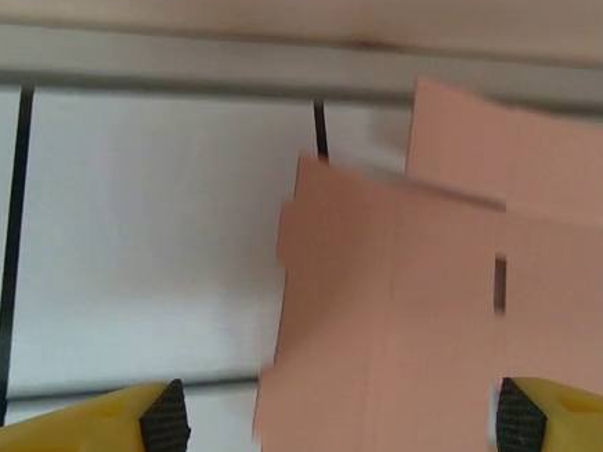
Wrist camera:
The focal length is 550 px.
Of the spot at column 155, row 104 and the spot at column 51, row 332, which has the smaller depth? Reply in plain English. The spot at column 51, row 332, by the look of it.
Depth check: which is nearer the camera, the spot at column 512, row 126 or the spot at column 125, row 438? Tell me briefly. Should be the spot at column 125, row 438.
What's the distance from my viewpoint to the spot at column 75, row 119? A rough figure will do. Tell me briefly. 18 centimetres.
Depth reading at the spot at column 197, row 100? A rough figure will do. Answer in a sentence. That's 20 centimetres.
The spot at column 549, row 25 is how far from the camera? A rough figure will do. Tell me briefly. Around 23 centimetres.
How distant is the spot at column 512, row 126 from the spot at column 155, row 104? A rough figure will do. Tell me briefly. roughly 13 centimetres
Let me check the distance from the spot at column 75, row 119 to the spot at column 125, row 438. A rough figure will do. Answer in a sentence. The distance is about 14 centimetres.
